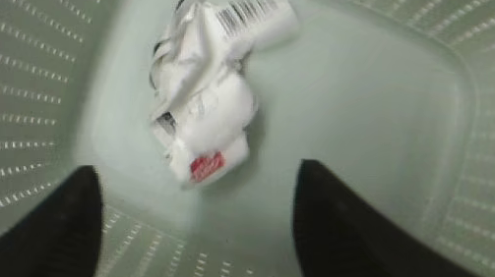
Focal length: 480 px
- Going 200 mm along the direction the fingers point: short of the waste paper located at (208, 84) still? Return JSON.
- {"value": false}
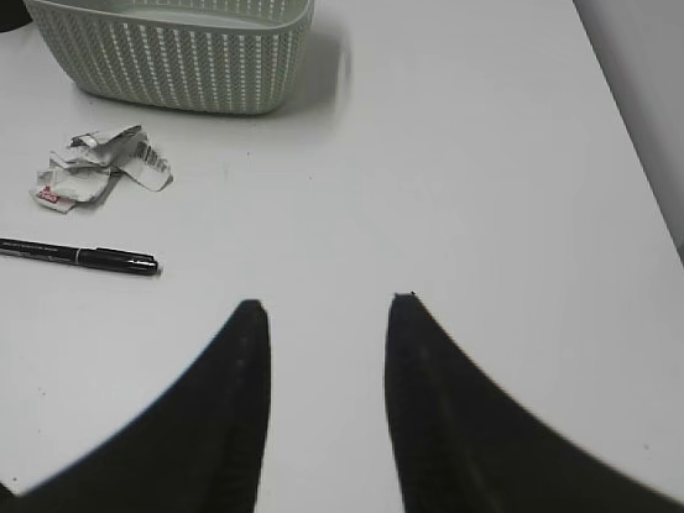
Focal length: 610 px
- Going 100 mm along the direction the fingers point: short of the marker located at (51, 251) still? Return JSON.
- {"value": true}
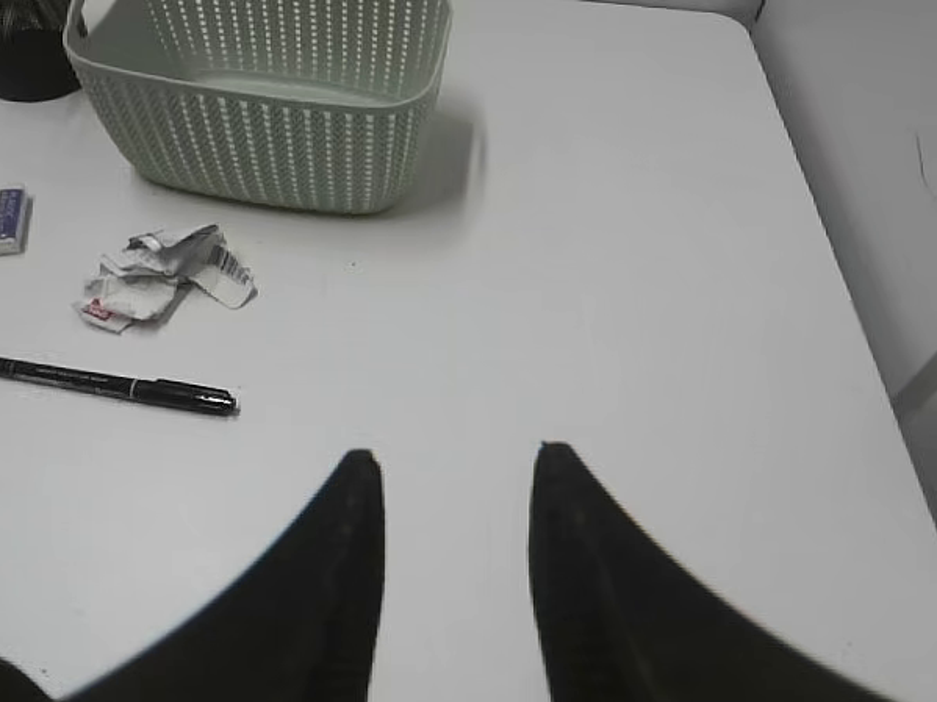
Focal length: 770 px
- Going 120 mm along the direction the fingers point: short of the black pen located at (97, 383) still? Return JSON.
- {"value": true}
